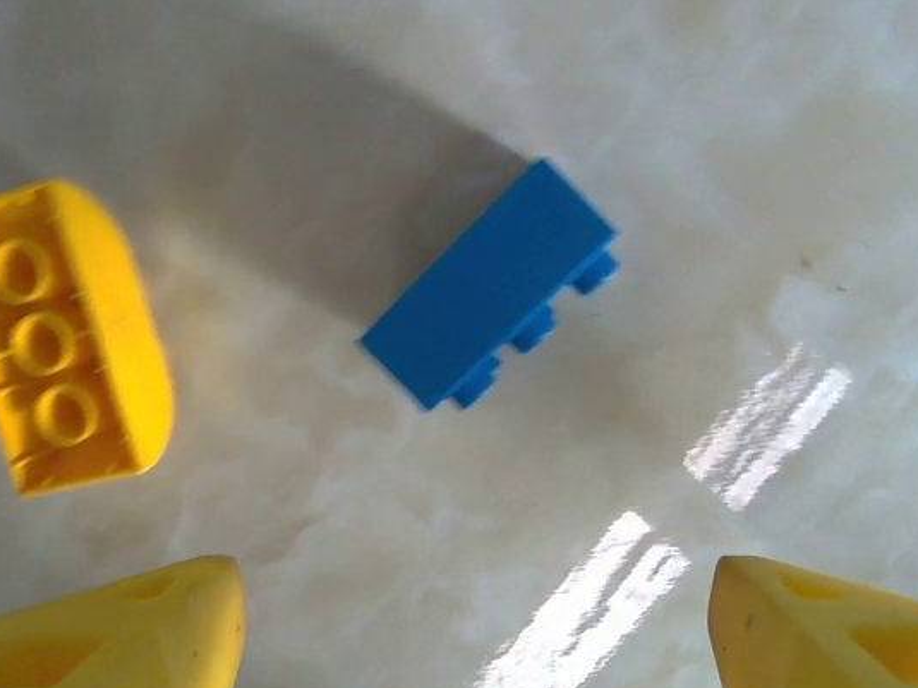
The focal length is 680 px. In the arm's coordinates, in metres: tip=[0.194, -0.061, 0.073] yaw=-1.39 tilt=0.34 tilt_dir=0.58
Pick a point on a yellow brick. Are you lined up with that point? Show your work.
Yellow brick: at (55, 337)
Where the gripper would land: (514, 448)
Offset right in the image ≈ -0.099 m
Offset up in the image ≈ 0.027 m
Image right, in the arm's axes = (cos(yaw), sin(yaw)) = (cos(-1.39), sin(-1.39)) = (0.180, -0.984)
Image up, in the arm's axes = (-sin(yaw), cos(yaw)) = (0.984, 0.180)
Move = offset right · image right + offset up · image up = -0.099 · (0.180, -0.984) + 0.027 · (0.984, 0.180) = (0.009, 0.102) m
Goal = tip + move = (0.194, -0.061) + (0.009, 0.102) = (0.203, 0.041) m
Length of the move = √(0.009² + 0.102²) = 0.102 m
Lined up (within 0.02 m)? 0.102 ≥ 0.02, so no
